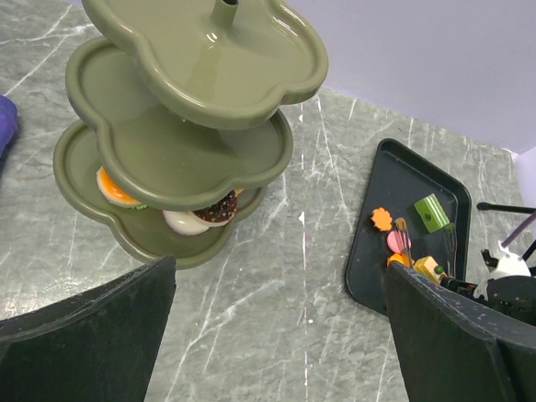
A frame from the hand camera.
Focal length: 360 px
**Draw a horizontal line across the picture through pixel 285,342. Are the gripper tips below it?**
No.

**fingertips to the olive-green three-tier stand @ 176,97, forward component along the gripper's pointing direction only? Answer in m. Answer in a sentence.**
Only counting the approach direction, the olive-green three-tier stand @ 176,97 is forward of the fingertip plane by 0.146 m.

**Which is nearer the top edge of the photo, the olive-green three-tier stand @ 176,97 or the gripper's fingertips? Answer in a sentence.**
The olive-green three-tier stand @ 176,97 is nearer the top of the photo than the gripper's fingertips.

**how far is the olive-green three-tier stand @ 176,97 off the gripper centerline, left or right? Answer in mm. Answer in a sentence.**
The left/right gap between the gripper fingers and the olive-green three-tier stand @ 176,97 measures 78 mm to the left.

